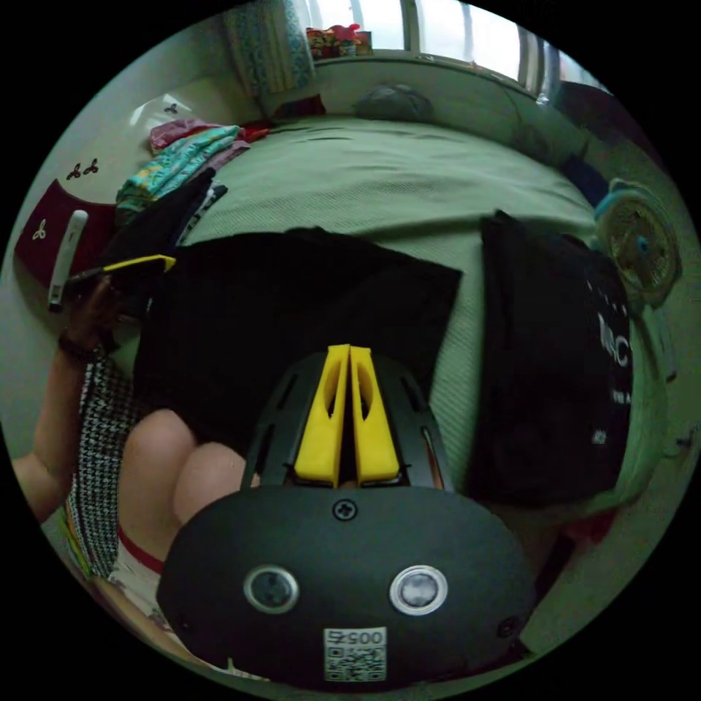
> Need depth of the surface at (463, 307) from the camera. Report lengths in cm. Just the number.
23.1
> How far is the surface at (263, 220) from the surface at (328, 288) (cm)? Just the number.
23.6
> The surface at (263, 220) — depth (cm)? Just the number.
32.4
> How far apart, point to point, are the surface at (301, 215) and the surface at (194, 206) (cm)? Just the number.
29.8
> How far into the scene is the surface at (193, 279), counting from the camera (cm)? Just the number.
29.4
